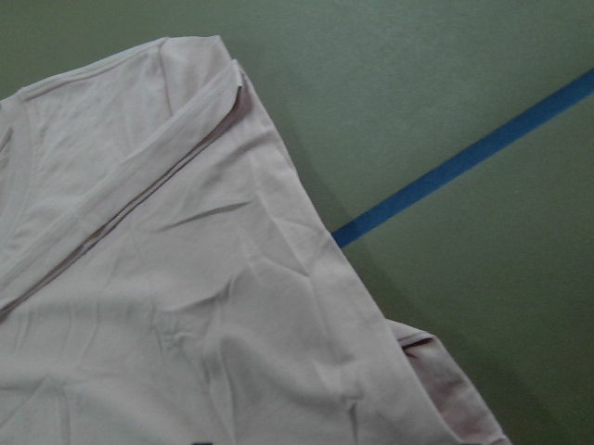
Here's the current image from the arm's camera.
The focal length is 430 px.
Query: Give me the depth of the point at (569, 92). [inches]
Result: 8.0 inches.
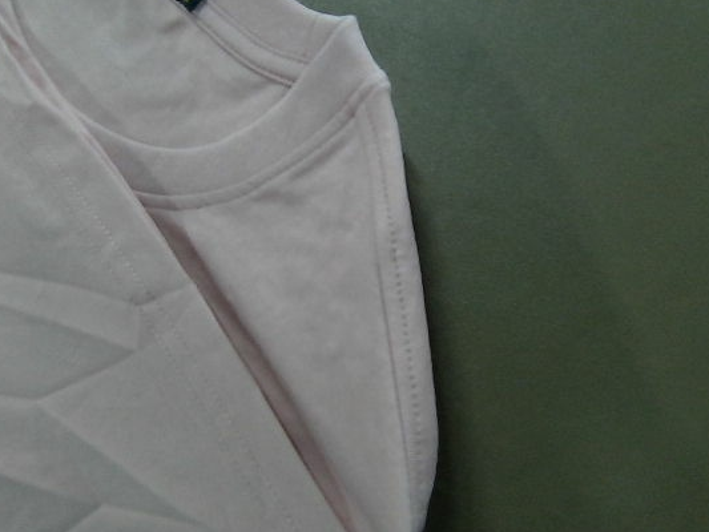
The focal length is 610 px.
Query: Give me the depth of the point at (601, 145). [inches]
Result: 7.6 inches.
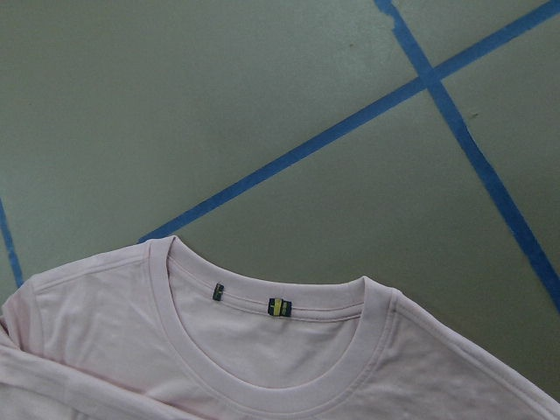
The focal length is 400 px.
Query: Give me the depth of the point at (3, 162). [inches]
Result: 15.8 inches.
